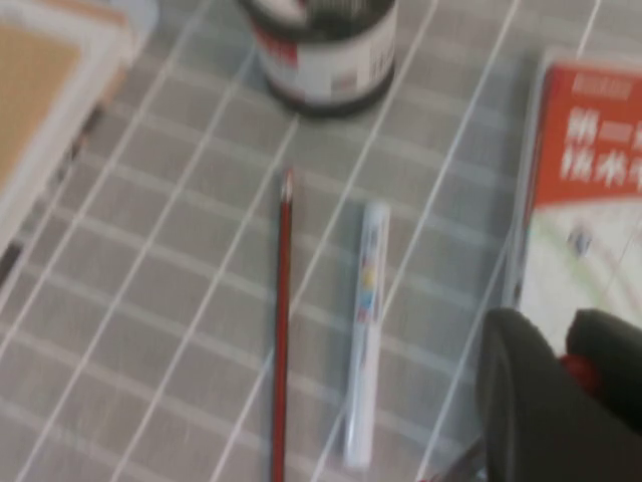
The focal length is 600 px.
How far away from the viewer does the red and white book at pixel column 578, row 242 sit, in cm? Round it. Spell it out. Thirty centimetres
